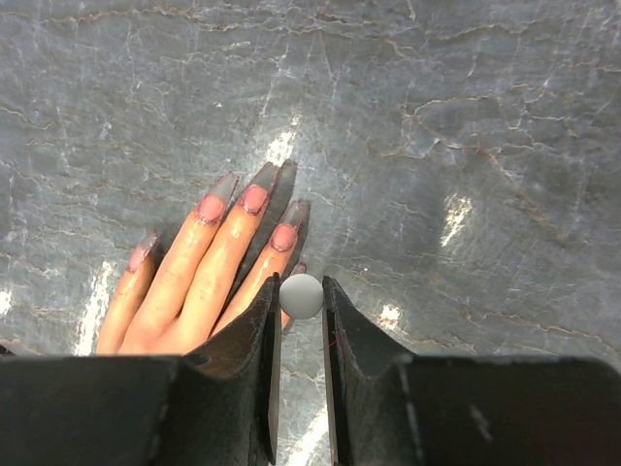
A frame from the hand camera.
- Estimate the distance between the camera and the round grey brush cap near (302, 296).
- 14.0 centimetres
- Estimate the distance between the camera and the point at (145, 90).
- 18.7 centimetres
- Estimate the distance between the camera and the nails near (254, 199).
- 16.3 centimetres
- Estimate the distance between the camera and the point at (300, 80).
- 16.6 centimetres
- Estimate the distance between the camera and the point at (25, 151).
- 21.6 centimetres
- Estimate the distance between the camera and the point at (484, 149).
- 15.3 centimetres
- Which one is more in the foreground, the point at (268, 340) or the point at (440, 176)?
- the point at (268, 340)
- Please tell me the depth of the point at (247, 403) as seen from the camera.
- 7.7 centimetres
